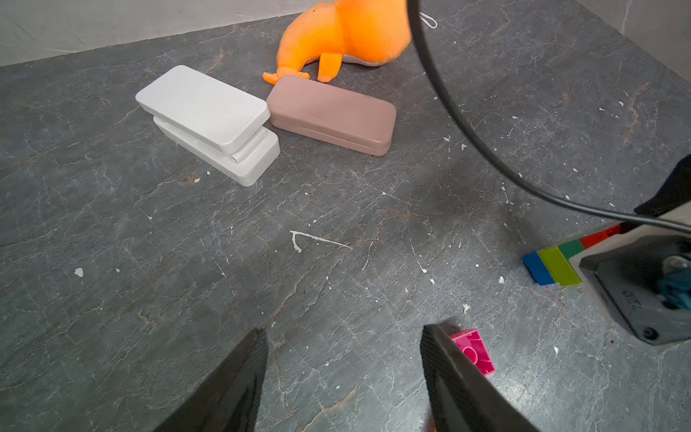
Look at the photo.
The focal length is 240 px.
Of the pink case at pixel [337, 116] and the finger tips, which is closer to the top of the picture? The pink case at pixel [337, 116] is closer to the top edge than the finger tips.
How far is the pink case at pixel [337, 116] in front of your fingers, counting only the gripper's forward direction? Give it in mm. Depth-wise, along the approach, the pink case at pixel [337, 116] lies in front of the fingers by 248 millimeters.
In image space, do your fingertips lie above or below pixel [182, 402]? In the photo, the fingertips are above pixel [182, 402].
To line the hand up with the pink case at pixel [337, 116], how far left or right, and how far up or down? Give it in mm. Relative to where the gripper currently aims, the pink case at pixel [337, 116] lies 9 millimeters left and 47 millimeters up.
